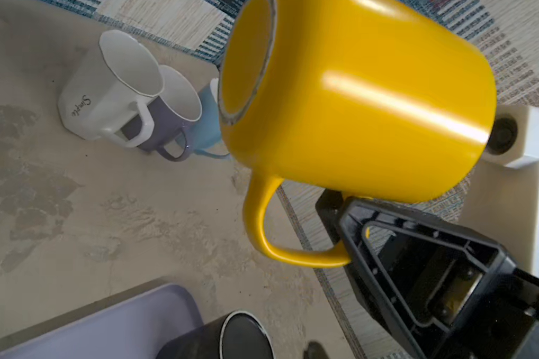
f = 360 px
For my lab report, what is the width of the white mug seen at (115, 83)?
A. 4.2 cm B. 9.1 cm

B. 9.1 cm

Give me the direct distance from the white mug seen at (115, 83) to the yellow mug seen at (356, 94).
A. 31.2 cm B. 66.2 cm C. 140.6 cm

A. 31.2 cm

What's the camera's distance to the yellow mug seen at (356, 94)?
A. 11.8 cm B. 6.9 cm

A. 11.8 cm

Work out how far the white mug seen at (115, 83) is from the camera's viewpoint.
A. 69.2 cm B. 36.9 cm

B. 36.9 cm

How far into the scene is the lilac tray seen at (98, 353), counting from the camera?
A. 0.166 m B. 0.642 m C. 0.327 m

C. 0.327 m

